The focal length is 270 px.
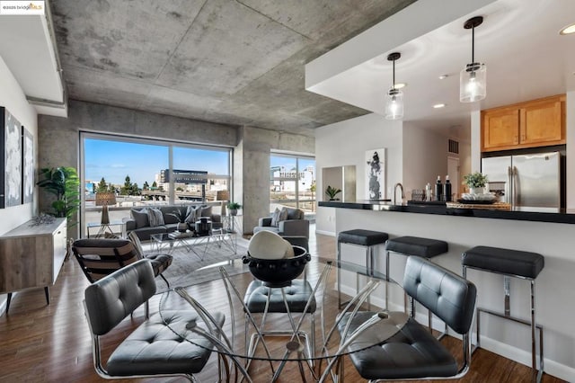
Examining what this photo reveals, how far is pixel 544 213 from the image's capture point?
1619 millimetres

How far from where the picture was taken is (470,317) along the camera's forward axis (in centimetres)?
122

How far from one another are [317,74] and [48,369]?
3.83m

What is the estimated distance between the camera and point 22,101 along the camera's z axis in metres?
3.89

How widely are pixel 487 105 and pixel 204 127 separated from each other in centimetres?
610

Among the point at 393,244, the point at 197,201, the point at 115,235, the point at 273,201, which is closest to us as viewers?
the point at 393,244

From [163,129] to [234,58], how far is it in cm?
369

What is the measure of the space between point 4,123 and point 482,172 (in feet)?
20.4

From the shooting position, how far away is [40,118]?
520cm

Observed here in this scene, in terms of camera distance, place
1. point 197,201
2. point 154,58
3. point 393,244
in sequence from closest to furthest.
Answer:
point 393,244
point 154,58
point 197,201

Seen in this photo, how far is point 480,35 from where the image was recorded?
7.41 feet

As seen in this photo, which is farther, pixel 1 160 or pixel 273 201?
pixel 273 201

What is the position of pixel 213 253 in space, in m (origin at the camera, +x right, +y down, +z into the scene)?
(-1.41, 1.17, 5.16)

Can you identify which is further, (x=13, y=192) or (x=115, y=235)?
(x=115, y=235)

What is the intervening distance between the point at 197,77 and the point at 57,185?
3.14m

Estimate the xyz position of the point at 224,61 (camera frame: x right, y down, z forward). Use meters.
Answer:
(-0.88, -1.81, 3.77)

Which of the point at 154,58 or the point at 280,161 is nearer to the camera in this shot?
the point at 154,58

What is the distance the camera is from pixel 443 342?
7.25 ft

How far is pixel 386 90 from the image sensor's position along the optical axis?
3617 mm

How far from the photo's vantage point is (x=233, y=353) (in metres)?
1.19

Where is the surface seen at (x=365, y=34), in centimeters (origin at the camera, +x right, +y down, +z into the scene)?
(82, -165, 286)

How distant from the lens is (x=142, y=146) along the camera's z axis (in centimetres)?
666

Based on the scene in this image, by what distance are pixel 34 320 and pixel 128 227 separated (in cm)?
299
